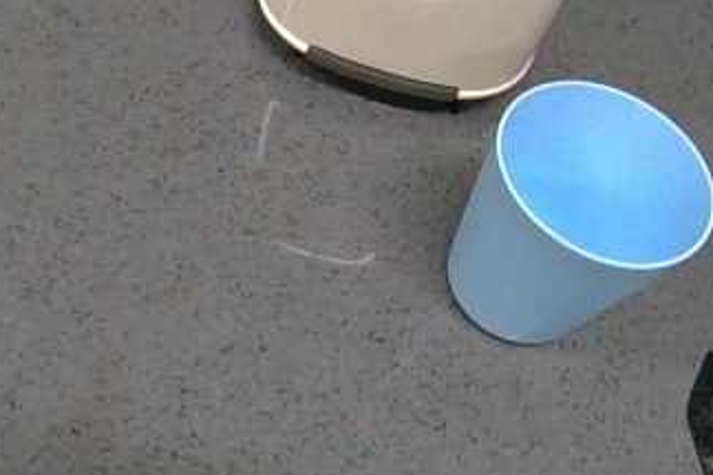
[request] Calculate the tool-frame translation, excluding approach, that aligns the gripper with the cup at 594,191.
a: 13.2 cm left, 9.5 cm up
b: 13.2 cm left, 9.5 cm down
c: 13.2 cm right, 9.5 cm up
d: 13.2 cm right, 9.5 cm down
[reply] d
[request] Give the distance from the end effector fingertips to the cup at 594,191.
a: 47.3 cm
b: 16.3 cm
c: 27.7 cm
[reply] c
